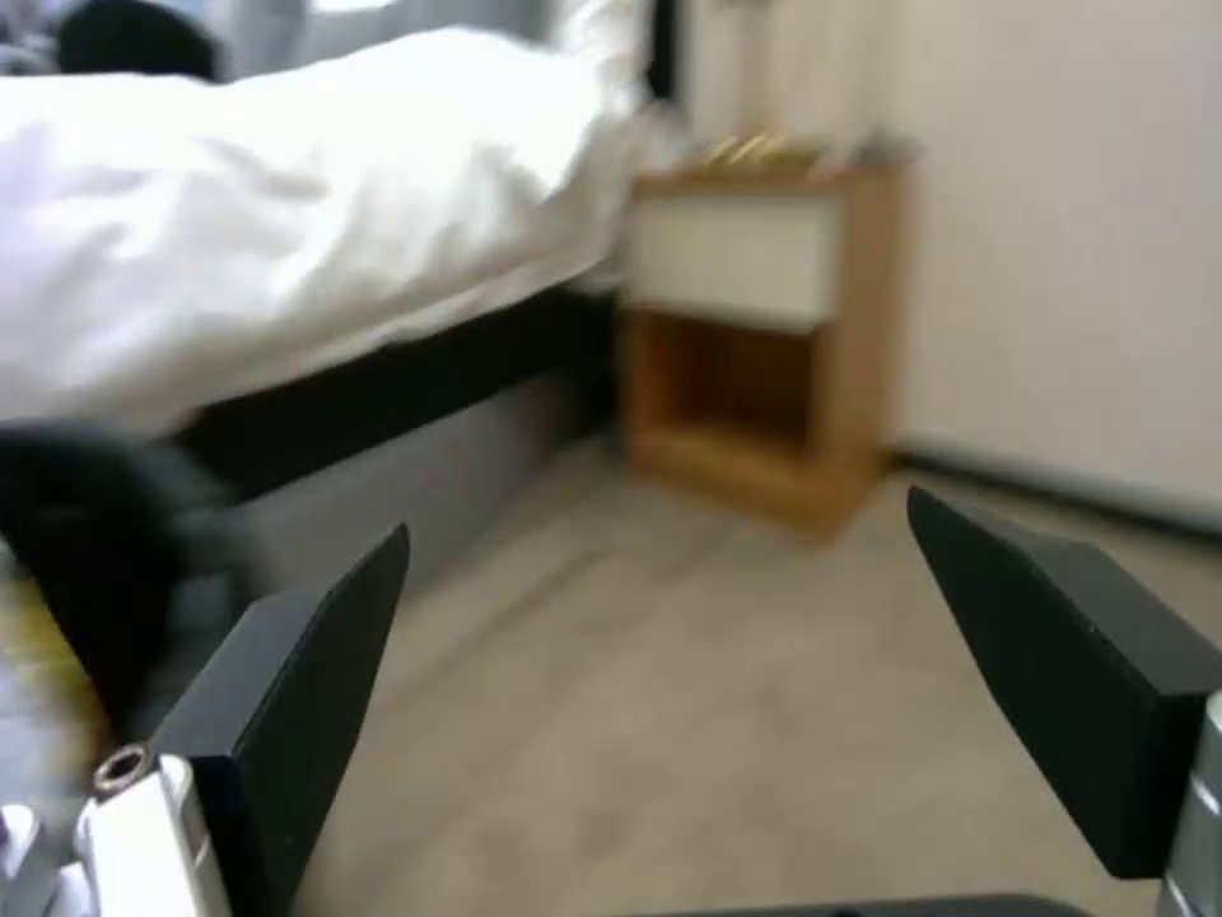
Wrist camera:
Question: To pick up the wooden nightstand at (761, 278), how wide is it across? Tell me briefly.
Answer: Around 46.9 cm, I'd say.

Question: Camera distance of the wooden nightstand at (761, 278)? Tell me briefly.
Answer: 95.1 cm or so.

